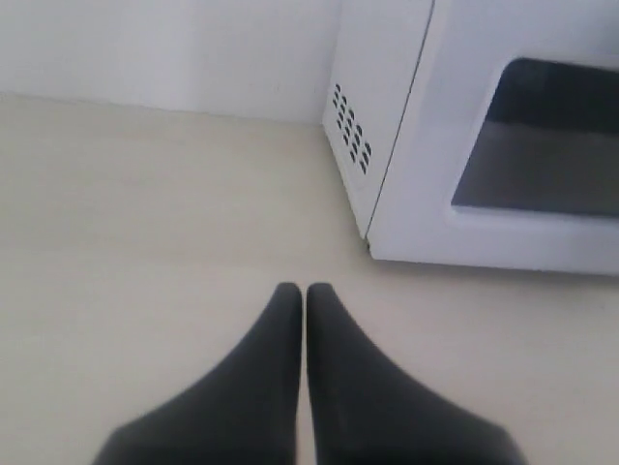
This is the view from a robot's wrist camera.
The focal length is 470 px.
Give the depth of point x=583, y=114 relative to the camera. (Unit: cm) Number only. 36.0
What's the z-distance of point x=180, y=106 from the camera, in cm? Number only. 63.2
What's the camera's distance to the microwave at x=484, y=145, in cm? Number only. 36.5
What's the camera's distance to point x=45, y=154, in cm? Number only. 50.2
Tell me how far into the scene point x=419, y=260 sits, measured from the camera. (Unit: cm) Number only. 42.0
